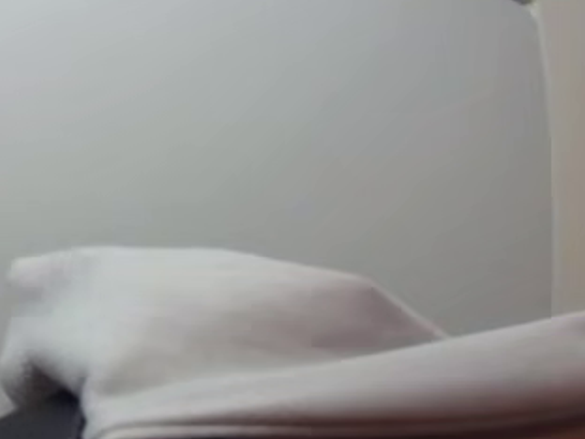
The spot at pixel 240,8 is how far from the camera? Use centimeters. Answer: 92.5 cm
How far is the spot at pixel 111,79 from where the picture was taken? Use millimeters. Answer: 800 mm
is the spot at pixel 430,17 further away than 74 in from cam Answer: No
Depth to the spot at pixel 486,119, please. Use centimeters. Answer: 120.3 cm
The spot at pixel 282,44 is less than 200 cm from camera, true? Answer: Yes
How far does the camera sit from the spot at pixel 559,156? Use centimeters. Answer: 133.4 cm
